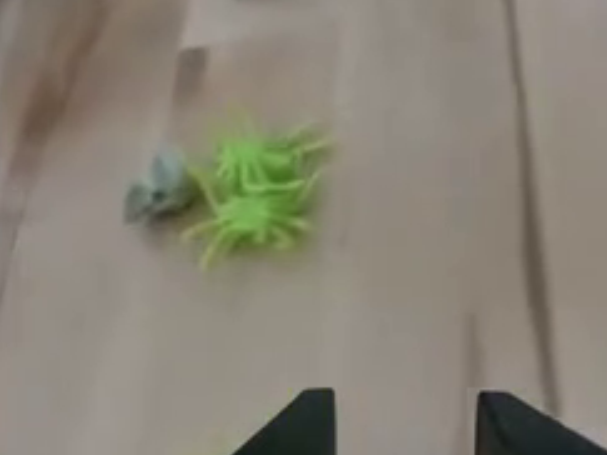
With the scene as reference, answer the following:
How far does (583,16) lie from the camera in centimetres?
18.7

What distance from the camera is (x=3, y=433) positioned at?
0.544ft

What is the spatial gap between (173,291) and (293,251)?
0.027m

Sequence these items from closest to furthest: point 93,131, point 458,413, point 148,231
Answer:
point 458,413, point 148,231, point 93,131

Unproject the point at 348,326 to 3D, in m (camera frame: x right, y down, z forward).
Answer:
(0.009, 0.019, 0.157)

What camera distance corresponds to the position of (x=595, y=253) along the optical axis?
0.495ft

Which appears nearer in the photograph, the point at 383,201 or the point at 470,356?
the point at 470,356

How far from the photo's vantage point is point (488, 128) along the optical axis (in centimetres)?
17.6

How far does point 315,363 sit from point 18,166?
0.104m

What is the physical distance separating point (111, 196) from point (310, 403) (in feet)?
0.367

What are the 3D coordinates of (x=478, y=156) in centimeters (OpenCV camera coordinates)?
(3.7, -1.5, 17.2)

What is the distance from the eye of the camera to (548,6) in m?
0.192

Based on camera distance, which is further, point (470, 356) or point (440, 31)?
point (440, 31)

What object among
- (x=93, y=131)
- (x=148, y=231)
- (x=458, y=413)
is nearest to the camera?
(x=458, y=413)

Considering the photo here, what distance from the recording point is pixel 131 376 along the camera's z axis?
165mm

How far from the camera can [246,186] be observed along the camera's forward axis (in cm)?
17.8

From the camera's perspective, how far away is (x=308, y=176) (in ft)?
0.596

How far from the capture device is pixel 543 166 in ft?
0.545

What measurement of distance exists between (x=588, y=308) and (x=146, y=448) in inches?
3.44

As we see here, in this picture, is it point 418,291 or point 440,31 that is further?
point 440,31

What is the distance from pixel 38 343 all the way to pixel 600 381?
0.116 metres

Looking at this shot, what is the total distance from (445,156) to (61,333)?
0.301 feet

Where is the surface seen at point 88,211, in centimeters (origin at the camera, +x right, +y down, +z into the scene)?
(-5.1, -0.4, 19.6)
